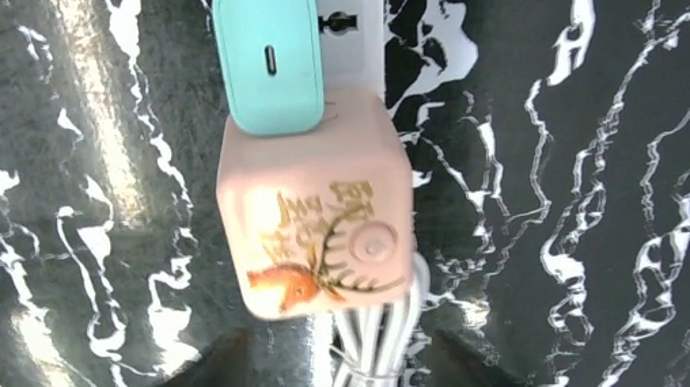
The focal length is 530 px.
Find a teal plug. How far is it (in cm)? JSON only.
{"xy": [265, 16], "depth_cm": 13.9}
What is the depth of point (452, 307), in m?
0.305
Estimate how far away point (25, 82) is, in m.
0.215
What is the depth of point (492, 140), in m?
0.242
